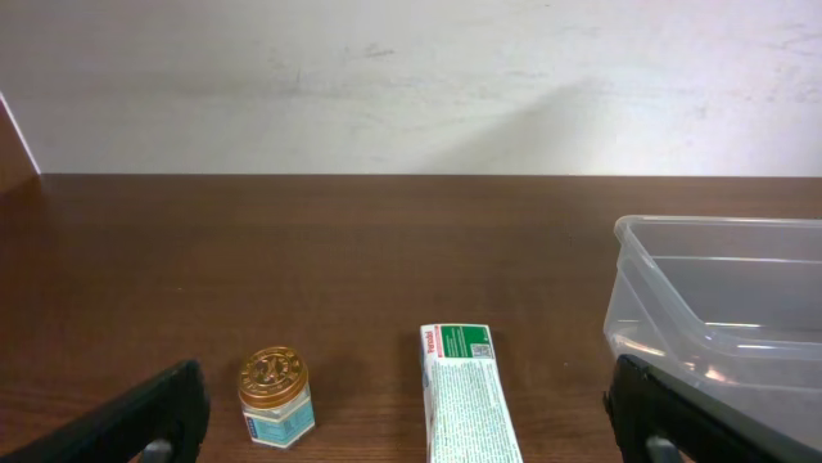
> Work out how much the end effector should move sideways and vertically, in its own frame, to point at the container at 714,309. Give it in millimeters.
Shift 253 millimeters right and 137 millimeters down.
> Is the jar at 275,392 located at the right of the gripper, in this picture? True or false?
false
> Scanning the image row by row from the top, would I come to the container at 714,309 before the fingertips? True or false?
True.
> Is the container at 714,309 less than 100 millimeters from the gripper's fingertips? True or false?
false
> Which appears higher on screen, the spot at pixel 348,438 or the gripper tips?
The gripper tips are higher in the camera image.
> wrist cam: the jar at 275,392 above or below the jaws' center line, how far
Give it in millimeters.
115 millimeters down in the tool frame.
